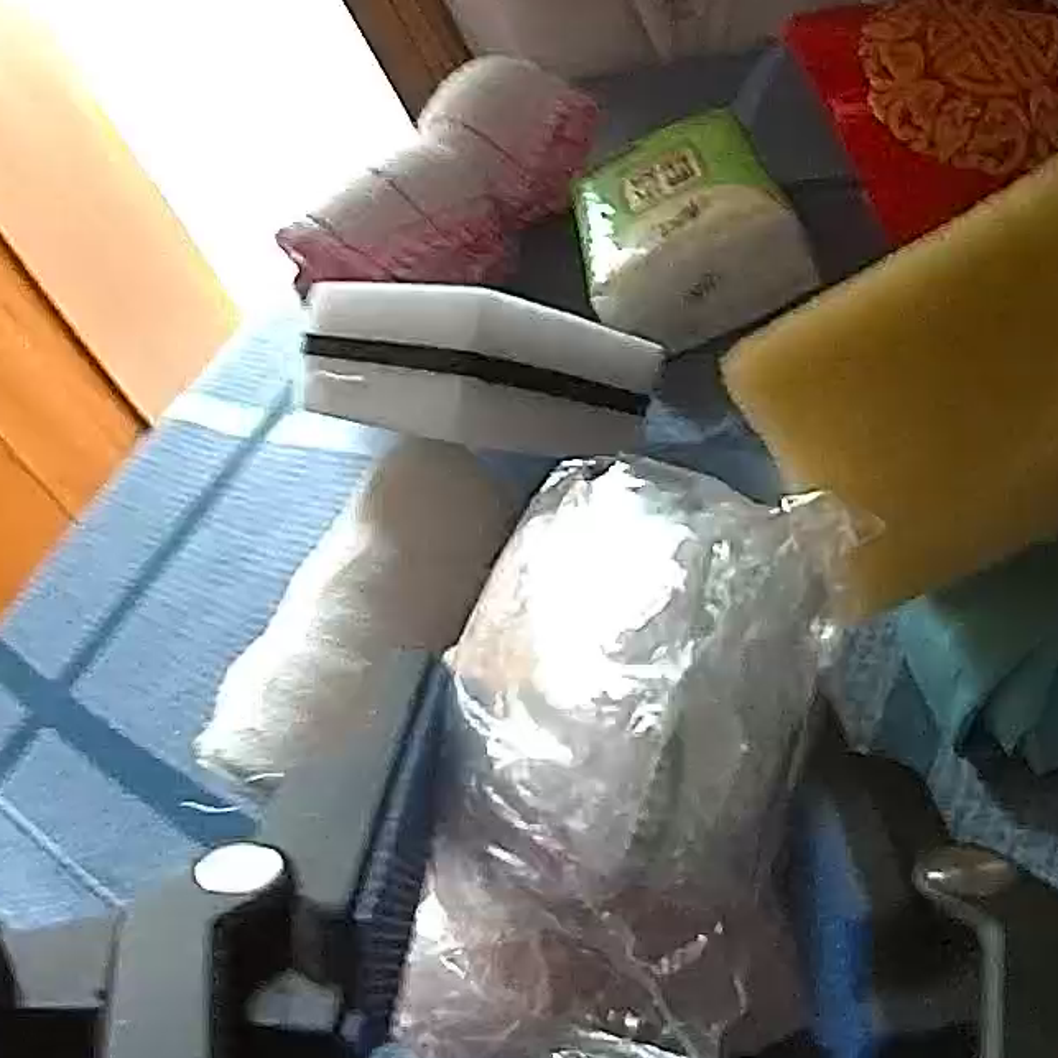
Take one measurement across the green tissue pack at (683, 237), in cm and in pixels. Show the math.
Real size: about 4.9 cm
Opposite edges: (586, 286), (779, 189)
Apparent size = sqrt((779 - 586)^2 + (286 - 189)^2) = 216 px
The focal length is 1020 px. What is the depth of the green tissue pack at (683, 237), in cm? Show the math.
Depth = focal length * real size / apparent size = 1020 * 4.9 / 216 = 23.1 cm
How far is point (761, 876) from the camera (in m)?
0.099
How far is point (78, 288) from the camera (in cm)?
108.4
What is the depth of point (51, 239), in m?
1.051
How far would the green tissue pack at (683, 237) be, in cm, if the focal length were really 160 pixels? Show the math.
Depth = focal length * real size / apparent size = 160 * 4.9 / 216 = 3.6 cm
